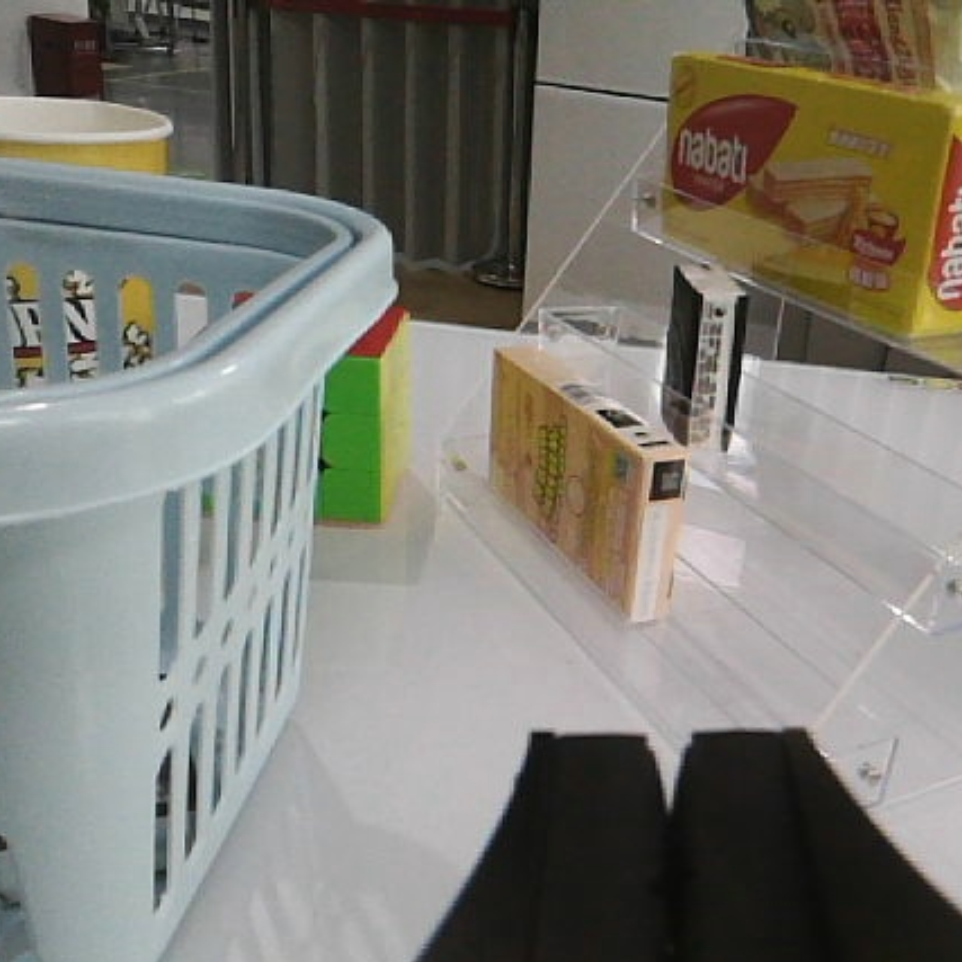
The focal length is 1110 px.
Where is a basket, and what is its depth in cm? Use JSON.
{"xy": [140, 431], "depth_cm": 20.5}
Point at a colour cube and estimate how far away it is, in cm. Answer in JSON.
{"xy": [366, 415], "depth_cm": 54.0}
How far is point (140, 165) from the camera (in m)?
0.525
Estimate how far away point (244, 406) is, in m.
0.228
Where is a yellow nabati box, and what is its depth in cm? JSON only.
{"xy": [848, 183], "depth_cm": 46.9}
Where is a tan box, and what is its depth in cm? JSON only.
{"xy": [591, 474], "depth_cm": 51.0}
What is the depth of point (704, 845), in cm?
9.5
